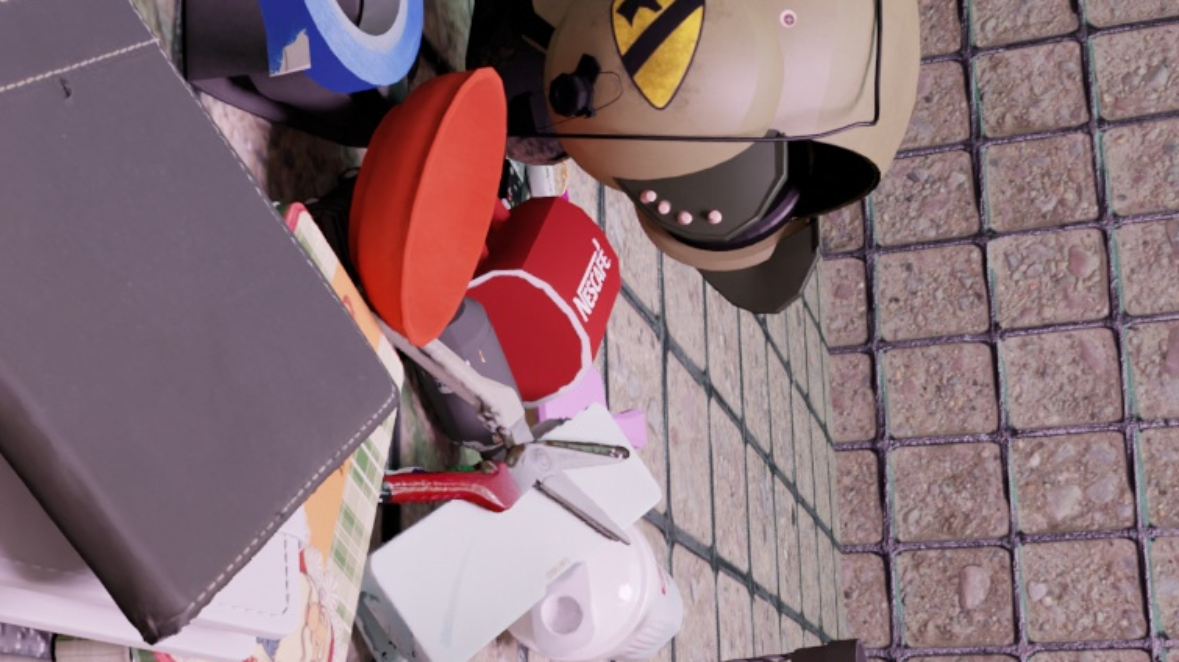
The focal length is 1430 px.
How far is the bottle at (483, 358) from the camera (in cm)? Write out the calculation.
Endpoints: (468, 298), (489, 450)
True size ≈ 8.2 cm
Apparent size = √((489 − 468)² + (450 − 298)²) = 153 px
Distance = focal length × true size ÷ apparent size = 1430 × 8.2 ÷ 153 = 76.6 cm
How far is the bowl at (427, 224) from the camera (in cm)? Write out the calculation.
Endpoints: (480, 68), (411, 344)
True size ≈ 12.2 cm
Apparent size = √((480 − 411)² + (344 − 68)²) = 284 px
Distance = focal length × true size ÷ apparent size = 1430 × 12.2 ÷ 284 = 61.4 cm
